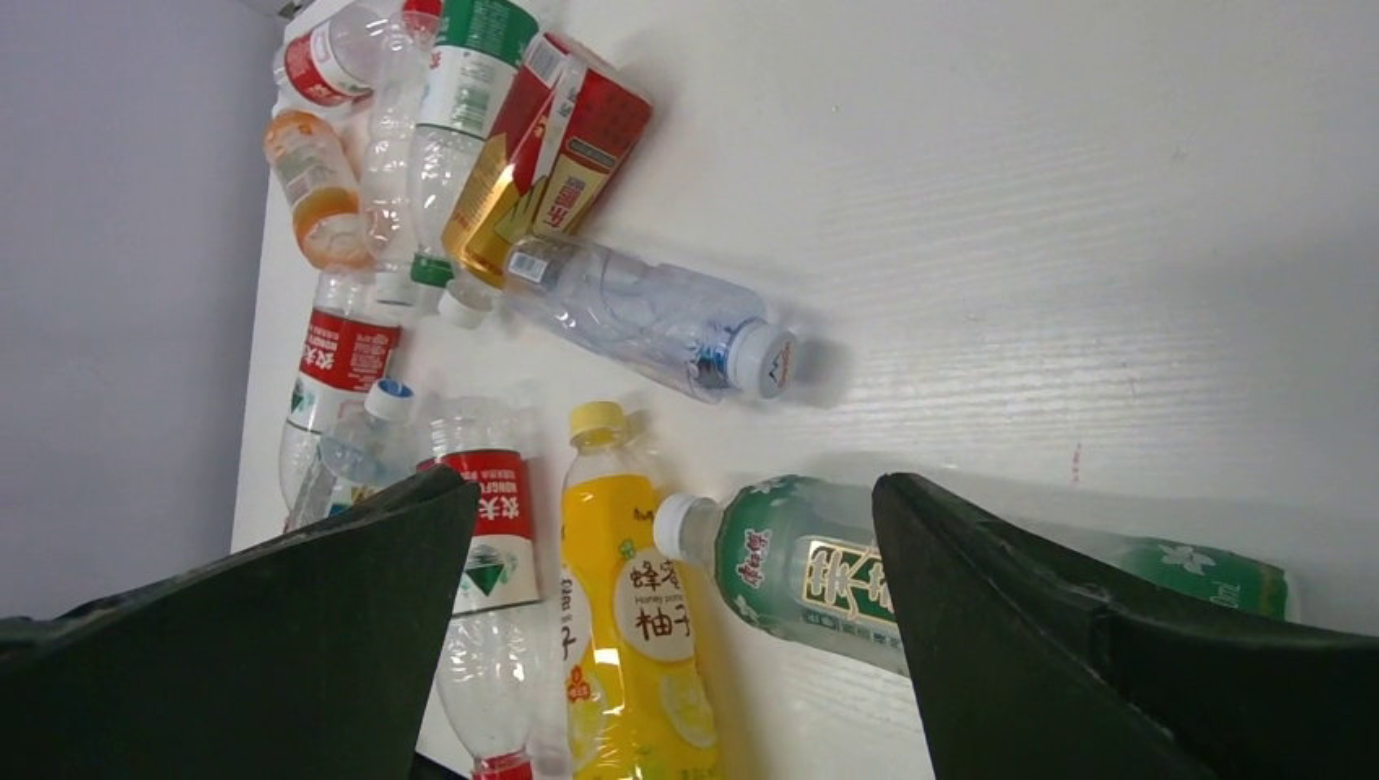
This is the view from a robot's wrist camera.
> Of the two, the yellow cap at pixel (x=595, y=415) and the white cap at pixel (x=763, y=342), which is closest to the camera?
the white cap
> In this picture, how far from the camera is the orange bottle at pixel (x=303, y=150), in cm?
60.4 cm
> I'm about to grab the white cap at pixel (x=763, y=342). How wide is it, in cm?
2.9 cm
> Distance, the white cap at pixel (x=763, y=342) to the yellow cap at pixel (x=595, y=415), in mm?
113 mm
